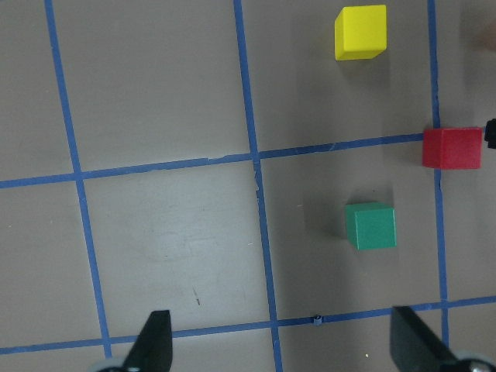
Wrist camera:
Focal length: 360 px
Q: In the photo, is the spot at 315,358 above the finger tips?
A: No.
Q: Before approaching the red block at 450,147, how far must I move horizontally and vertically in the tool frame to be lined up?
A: Aligning the claw with the red block at 450,147 in the end effector's frame takes 22.6 centimeters right and 7.6 centimeters up.
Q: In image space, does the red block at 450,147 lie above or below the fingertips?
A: In the photo, the red block at 450,147 is above the fingertips.
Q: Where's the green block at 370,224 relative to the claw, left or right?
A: The green block at 370,224? right.
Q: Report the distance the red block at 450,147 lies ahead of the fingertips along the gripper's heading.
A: About 27.4 centimeters.
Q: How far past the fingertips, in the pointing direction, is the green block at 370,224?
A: 27.9 centimeters more.
